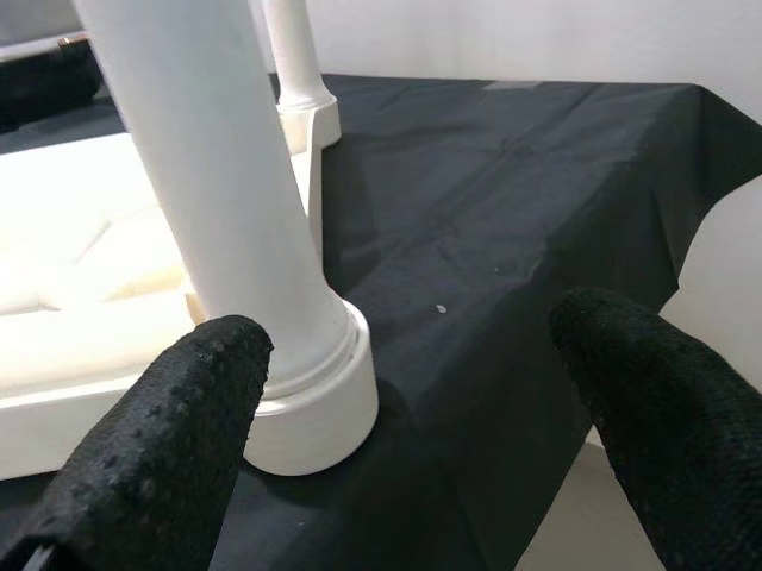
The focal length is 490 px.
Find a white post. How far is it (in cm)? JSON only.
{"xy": [181, 62], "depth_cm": 11.8}
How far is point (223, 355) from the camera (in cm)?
8.1
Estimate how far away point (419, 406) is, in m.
0.19
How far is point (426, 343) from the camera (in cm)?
21.5
